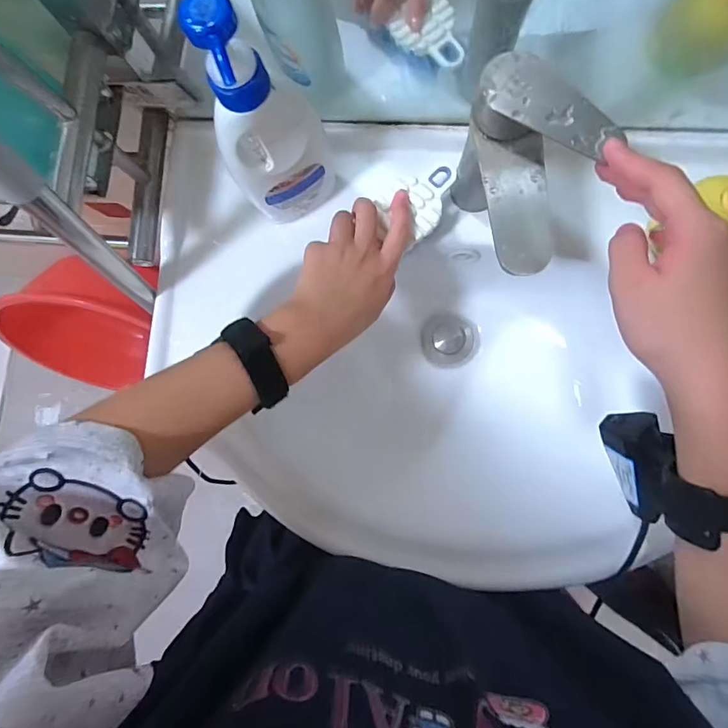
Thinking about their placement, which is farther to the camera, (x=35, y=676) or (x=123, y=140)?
(x=123, y=140)

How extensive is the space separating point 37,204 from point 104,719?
27.2 centimetres

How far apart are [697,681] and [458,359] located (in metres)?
0.325

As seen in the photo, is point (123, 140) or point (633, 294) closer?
point (633, 294)

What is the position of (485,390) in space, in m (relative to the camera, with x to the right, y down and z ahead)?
(0.141, 0.029, 0.528)

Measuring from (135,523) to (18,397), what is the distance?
1.583 meters

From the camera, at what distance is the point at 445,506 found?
51.0 centimetres

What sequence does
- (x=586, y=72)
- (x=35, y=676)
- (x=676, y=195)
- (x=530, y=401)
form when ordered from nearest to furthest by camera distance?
(x=35, y=676) < (x=676, y=195) < (x=586, y=72) < (x=530, y=401)

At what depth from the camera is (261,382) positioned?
0.990ft

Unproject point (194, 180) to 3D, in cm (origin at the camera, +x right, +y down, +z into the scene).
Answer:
(-17.2, -18.6, 43.0)

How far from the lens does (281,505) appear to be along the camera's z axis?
42.2 cm

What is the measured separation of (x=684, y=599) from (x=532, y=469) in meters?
0.217

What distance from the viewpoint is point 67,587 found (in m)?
0.193

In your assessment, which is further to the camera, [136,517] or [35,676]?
[136,517]

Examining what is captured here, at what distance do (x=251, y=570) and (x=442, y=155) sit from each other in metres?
0.445

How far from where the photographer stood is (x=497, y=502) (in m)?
0.507

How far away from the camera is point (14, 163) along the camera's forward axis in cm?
23.8

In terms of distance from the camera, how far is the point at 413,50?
392 mm

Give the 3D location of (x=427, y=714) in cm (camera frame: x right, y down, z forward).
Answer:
(2.9, 15.9, 22.0)

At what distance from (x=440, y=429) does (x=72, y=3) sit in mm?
507

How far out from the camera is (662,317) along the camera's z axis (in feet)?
0.782

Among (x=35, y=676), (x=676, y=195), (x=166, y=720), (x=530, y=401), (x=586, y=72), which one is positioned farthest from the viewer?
(x=530, y=401)

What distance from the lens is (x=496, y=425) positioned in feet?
1.713
